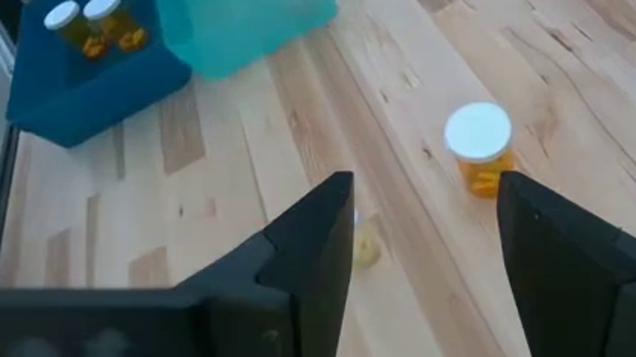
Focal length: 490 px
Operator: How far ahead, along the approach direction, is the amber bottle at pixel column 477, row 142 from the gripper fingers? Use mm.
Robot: 207 mm.
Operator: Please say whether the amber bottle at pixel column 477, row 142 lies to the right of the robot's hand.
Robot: Yes.
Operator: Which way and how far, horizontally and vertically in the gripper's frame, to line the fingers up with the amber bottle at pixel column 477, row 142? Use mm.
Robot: 57 mm to the right, 80 mm down.
